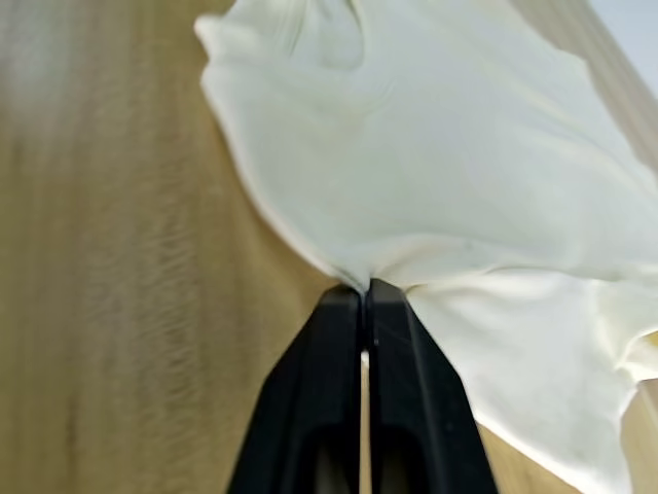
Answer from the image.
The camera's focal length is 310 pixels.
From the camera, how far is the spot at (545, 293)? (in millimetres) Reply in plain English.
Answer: From the lens, the spot at (545, 293) is about 177 mm away.
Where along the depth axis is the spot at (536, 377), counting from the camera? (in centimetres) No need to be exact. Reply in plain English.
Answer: The range from the camera to the spot at (536, 377) is 16 cm.
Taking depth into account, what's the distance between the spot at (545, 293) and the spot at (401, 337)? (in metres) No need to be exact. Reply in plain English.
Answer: Straight-line distance, the spot at (545, 293) to the spot at (401, 337): 0.15 m.
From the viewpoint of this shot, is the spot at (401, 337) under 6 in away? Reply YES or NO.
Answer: YES
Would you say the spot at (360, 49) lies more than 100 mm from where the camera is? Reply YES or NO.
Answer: YES
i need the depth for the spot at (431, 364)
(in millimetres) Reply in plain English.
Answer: In camera coordinates, the spot at (431, 364) has a depth of 62 mm.
